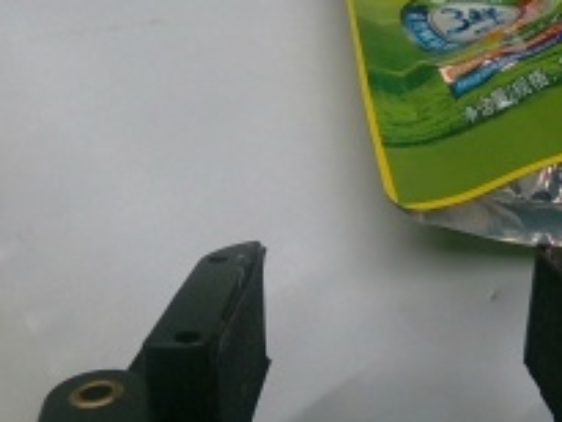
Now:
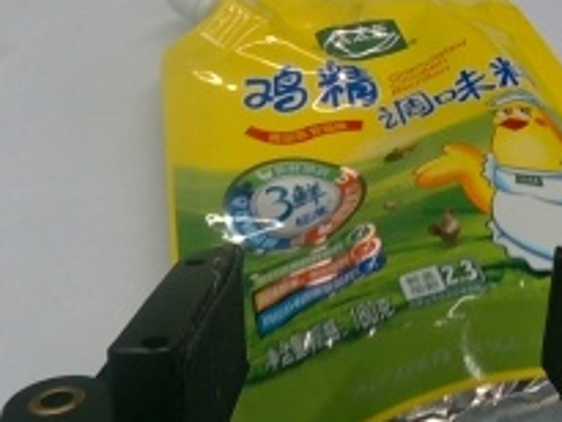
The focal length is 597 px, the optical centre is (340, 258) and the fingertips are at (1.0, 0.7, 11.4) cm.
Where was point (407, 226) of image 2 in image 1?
out of view
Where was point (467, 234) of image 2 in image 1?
out of view
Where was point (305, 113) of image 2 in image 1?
out of view
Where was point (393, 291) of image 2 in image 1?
out of view
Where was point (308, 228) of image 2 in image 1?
[490, 33]
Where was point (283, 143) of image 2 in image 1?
out of view
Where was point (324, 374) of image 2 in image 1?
[533, 113]
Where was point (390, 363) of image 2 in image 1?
out of view
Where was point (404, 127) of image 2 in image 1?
out of view
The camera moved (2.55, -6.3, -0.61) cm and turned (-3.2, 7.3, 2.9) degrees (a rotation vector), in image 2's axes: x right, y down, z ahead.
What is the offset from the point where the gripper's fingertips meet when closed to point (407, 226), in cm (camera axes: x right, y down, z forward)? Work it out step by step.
Match in image 1: out of view, so can't triangulate
Depth by eye ≈ 15.1 cm
Right of the camera = (x − centre x) × depth / focal length = (407 − 340) × 15.1 / 597 = 1.7 cm
Down from the camera = (y − centre y) × depth / focal length = (226 − 258) × 15.1 / 597 = -0.8 cm
From the fingertips = (right, down, depth) − fingertips = (1.7, -0.8, 15.1) − (1.0, 0.7, 11.4) = (0.7, -1.5, 3.7) cm
Between the fingers? no
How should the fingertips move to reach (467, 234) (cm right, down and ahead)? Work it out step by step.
Match in image 1: out of view, so can't triangulate
Depth by eye ≈ 14.3 cm
Right of the camera = (x − centre x) × depth / focal length = (467 − 340) × 14.3 / 597 = 3.0 cm
Down from the camera = (y − centre y) × depth / focal length = (234 − 258) × 14.3 / 597 = -0.6 cm
From the fingertips = (right, down, depth) − fingertips = (3.0, -0.6, 14.3) − (1.0, 0.7, 11.4) = (2.0, -1.3, 2.9) cm
Between the fingers? no
